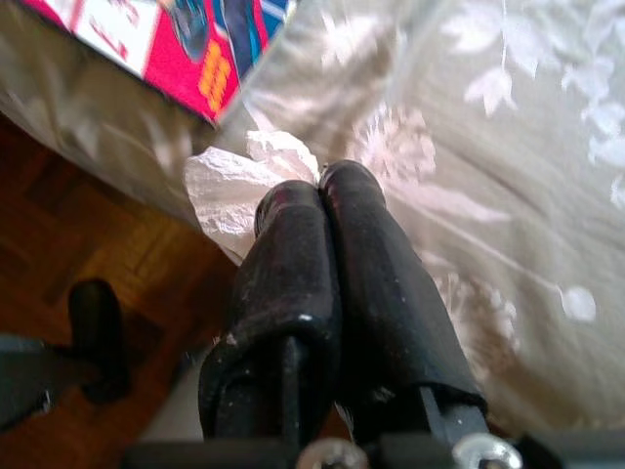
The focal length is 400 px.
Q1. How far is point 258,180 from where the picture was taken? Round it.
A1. 0.14 metres

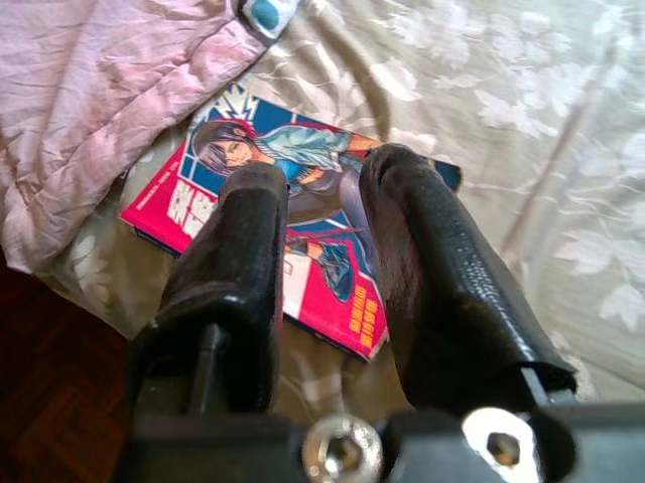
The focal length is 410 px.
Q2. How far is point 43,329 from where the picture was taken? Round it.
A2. 0.79 metres

